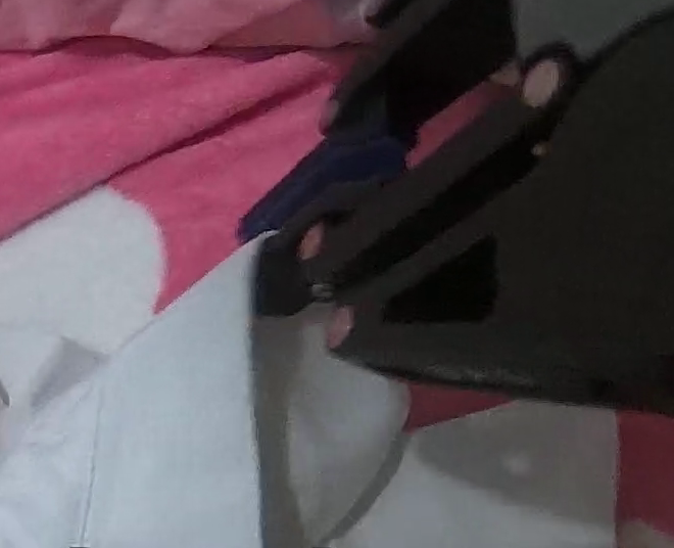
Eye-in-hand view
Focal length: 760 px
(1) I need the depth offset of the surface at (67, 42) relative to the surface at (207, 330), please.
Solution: About 4.6 inches.
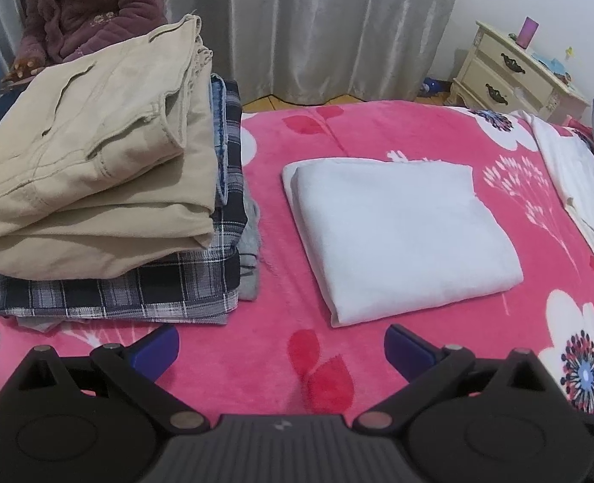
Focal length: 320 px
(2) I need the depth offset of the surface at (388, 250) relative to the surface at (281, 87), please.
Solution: About -39.9 inches.
